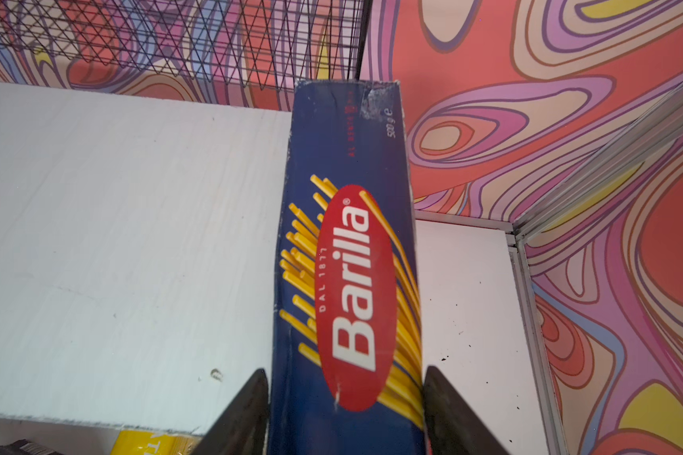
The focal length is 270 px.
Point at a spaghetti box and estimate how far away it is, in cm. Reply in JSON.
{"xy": [347, 358], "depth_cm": 9.1}
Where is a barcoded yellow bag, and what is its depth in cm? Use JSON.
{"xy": [141, 449], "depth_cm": 37.1}
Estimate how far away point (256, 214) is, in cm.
17.1
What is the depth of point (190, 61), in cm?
39.3
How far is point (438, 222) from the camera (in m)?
0.61
